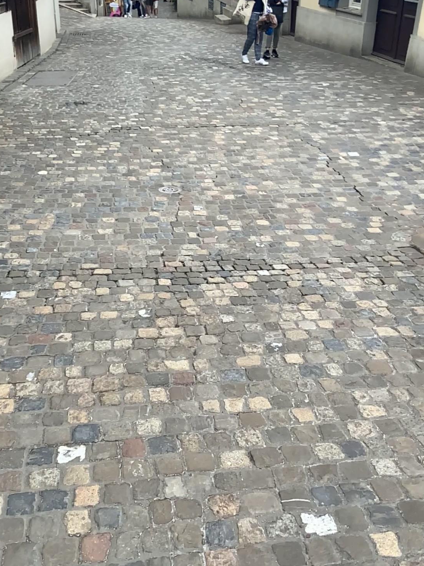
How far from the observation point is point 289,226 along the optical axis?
14.0 feet

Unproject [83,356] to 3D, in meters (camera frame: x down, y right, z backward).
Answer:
(0.32, -0.56, -2.70)

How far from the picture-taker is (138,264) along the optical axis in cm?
363

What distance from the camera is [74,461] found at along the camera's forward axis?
2.09m

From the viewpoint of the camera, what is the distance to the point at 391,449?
7.19 feet

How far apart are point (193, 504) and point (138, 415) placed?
502 mm

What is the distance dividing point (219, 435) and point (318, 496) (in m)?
0.43

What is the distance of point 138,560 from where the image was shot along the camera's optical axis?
1.74 meters

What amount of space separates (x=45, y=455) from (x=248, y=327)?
120cm

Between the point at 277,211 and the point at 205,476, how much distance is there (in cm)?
274

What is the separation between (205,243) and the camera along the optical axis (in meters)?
3.94

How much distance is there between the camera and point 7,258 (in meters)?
3.63

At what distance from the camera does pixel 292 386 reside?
2545 millimetres

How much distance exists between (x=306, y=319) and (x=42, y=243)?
1.77m

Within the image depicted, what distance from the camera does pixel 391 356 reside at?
9.11ft

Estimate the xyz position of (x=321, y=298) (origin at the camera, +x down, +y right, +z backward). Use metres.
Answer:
(0.08, 0.58, -3.28)

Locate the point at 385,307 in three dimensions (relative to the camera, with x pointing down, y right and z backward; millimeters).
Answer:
(127, 899, -3226)

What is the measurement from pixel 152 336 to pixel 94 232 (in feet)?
4.61
